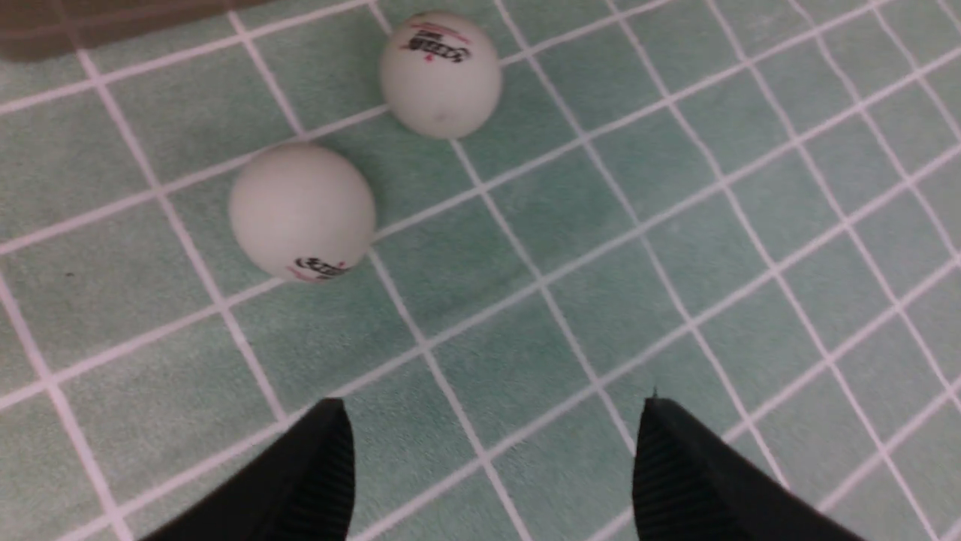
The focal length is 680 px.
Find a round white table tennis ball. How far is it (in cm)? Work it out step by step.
Pixel: (302, 200)
Endpoints: (232, 191), (372, 235)
Apparent size = √((372 − 232)² + (235 − 191)²) = 147 px
Actual size ≈ 4.0 cm
Distance = focal length × actual size / apparent size = 680 × 4.0 / 147 = 18.5 cm
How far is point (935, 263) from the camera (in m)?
0.30
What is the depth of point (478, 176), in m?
0.24
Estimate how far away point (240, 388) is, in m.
0.20
